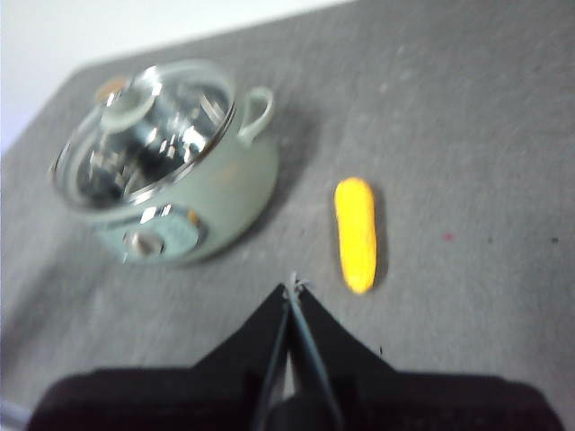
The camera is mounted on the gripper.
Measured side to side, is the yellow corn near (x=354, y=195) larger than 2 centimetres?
yes
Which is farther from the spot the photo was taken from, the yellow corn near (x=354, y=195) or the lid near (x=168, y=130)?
the lid
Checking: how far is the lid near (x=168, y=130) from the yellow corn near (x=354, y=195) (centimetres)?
28.7 centimetres
